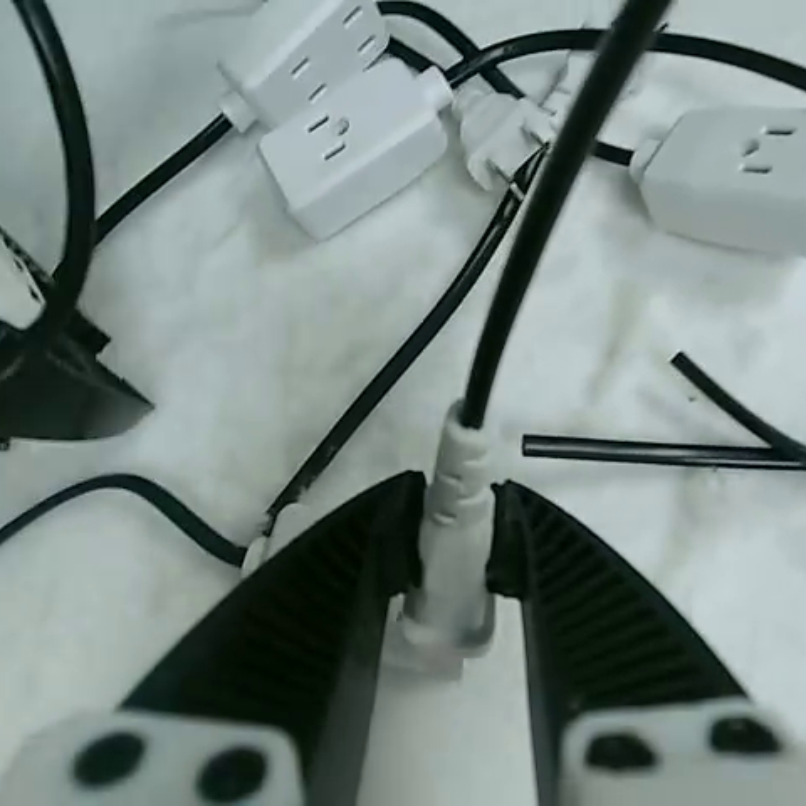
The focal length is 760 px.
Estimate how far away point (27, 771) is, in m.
0.069
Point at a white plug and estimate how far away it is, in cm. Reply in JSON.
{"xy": [743, 177], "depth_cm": 17.6}
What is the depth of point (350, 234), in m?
0.225
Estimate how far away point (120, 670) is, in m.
0.188
